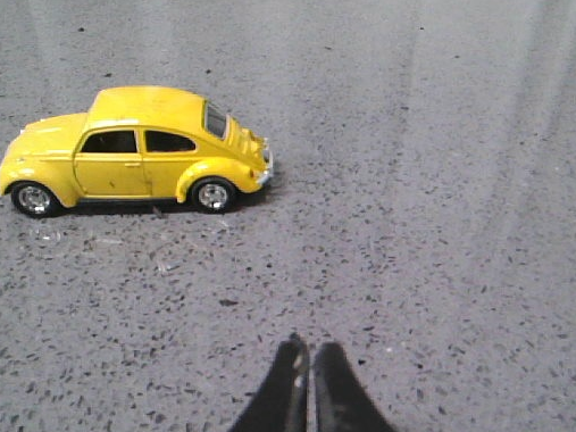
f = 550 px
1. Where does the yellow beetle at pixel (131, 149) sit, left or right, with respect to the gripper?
Left.
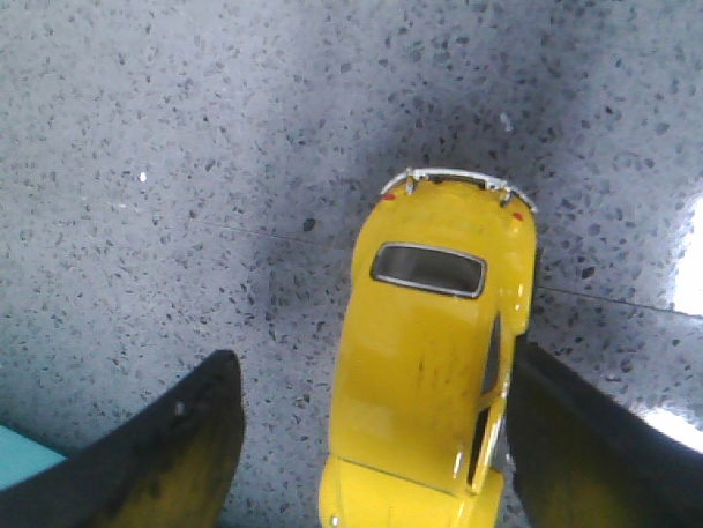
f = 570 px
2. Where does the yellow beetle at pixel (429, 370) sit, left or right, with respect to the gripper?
Right.
